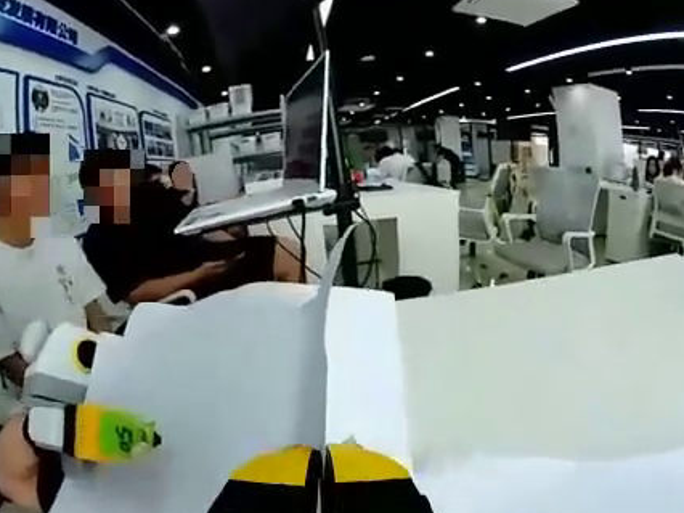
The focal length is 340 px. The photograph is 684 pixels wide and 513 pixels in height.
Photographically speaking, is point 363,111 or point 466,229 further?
point 363,111

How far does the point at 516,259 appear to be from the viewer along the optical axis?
6.122 feet

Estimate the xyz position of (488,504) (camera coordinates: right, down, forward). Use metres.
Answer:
(0.096, 0.150, 0.155)

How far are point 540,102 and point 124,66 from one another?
6.394 m

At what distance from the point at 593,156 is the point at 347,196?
610.7 centimetres

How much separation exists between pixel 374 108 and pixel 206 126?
2614mm

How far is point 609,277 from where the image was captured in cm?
47.3

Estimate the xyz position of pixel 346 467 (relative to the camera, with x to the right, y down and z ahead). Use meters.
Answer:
(0.002, 0.062, 0.087)

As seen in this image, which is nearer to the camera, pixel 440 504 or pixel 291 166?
pixel 440 504

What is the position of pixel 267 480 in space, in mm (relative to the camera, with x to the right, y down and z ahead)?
(-21, 64, 80)

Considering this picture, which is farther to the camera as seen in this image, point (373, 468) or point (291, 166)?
point (291, 166)

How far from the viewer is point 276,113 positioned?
4421mm

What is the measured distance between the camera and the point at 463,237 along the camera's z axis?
2331 millimetres

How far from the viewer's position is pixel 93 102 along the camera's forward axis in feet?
6.427

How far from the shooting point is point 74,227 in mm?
1750

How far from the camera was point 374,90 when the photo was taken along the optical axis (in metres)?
5.029

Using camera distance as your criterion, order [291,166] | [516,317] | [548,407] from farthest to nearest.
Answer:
[291,166], [516,317], [548,407]

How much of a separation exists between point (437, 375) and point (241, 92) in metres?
4.838

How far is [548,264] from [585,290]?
1.476 metres

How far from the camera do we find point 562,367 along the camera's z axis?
27.5cm

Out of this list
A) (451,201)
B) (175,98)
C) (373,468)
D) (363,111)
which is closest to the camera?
(373,468)

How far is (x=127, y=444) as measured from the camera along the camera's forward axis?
0.123 metres

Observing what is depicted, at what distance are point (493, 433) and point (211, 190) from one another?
4.699 m
